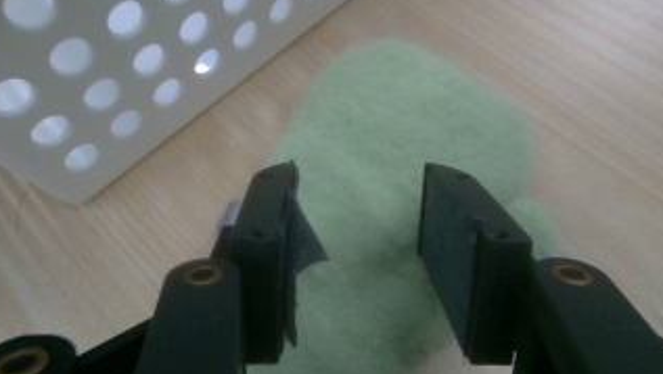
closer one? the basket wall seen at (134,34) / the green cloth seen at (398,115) basket wall
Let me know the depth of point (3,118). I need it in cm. 9.4
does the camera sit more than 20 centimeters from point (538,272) no
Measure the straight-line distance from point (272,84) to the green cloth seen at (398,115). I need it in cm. 4.6
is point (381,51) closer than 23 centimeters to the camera yes
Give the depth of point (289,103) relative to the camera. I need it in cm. 15.5
